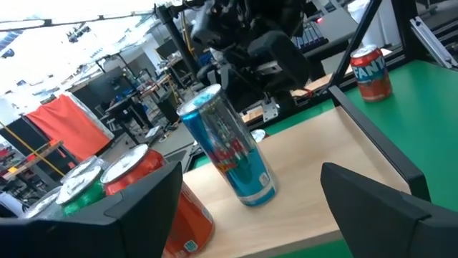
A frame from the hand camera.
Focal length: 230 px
The gap between the jaw tips and the slim can is about 4.7 in.
